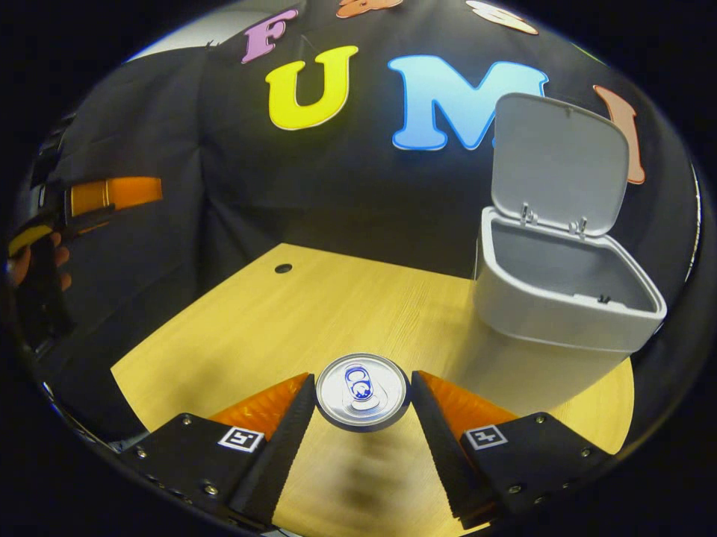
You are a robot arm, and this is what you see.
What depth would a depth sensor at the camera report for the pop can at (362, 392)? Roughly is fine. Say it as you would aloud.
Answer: Eleven centimetres.
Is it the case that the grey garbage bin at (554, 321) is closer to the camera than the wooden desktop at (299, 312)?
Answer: Yep.
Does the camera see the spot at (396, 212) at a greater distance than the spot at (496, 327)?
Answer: Yep.
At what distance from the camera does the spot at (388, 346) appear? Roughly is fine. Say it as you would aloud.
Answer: Forty-one centimetres.
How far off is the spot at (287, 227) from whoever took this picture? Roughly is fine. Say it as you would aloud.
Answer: Seventy-four centimetres.
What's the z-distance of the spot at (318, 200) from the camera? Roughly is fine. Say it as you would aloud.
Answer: Sixty-three centimetres.
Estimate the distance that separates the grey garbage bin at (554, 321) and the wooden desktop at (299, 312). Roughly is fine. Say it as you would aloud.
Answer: Forty-eight centimetres.
